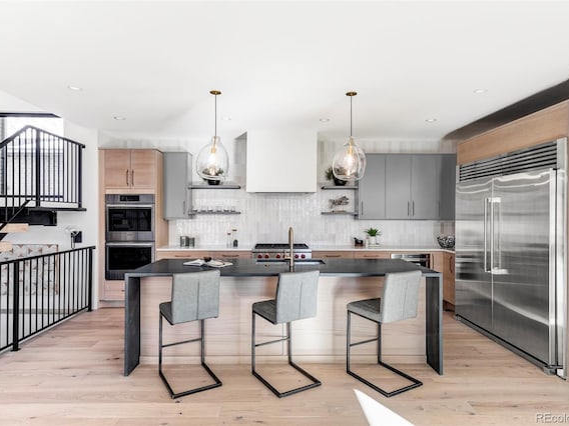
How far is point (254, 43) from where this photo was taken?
7.93 feet

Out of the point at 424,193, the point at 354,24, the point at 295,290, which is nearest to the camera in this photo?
the point at 354,24

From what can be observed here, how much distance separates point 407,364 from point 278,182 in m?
2.90

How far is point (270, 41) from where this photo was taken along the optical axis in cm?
239

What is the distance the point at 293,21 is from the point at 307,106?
176 cm

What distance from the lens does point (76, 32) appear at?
2265mm

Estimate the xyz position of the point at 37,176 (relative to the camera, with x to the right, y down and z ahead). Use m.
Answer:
(-2.87, -0.43, 3.99)

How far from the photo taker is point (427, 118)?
4.39m

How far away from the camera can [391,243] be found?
5.60 metres

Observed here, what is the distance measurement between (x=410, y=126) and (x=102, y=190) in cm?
443

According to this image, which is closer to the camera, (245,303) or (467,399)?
(467,399)

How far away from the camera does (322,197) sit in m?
5.60

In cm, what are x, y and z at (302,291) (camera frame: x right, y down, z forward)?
(14, 61, 270)

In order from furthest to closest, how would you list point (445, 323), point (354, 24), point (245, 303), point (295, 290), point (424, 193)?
point (424, 193) > point (445, 323) > point (245, 303) > point (295, 290) > point (354, 24)

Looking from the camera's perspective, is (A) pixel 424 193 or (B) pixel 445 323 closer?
(B) pixel 445 323

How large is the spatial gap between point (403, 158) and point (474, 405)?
12.0 feet

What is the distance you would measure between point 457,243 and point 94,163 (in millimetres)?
5049

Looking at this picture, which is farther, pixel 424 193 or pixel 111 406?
pixel 424 193

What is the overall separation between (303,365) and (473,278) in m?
2.28

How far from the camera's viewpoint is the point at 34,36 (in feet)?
7.57

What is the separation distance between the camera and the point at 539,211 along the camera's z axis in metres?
3.04

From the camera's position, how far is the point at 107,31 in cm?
225

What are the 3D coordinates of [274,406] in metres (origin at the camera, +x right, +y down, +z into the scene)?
(-0.07, 1.36, 2.43)
